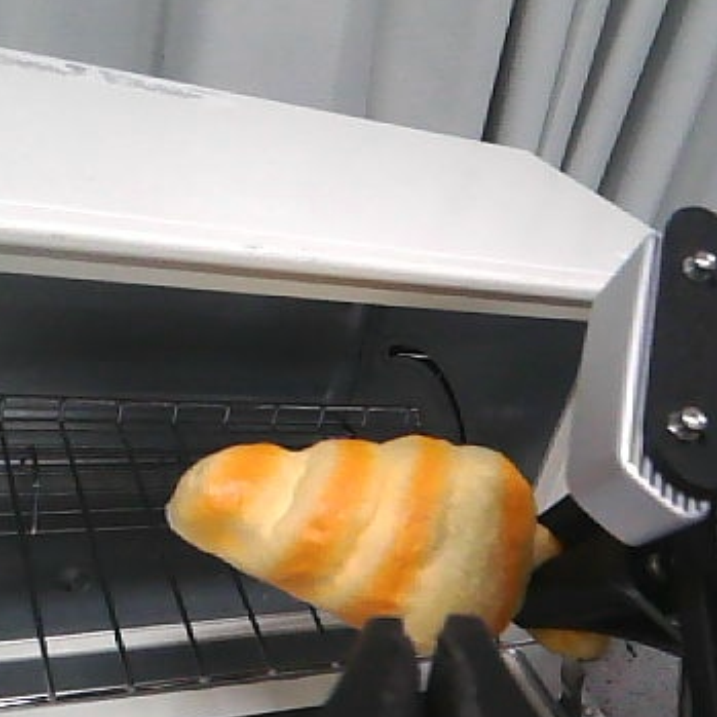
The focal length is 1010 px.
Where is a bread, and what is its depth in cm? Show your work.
Position in the image: (364, 537)
Edge pixels: (320, 611), (407, 437)
Apparent size = √((407 - 320)² + (611 - 437)²) = 195 px
Physical size ≈ 6.2 cm
Distance from the camera = focal length × physical size / apparent size = 1010 × 6.2 / 195 = 32.1 cm
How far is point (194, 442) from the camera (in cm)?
54.0
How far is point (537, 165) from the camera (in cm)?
54.7
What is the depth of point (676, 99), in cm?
78.0
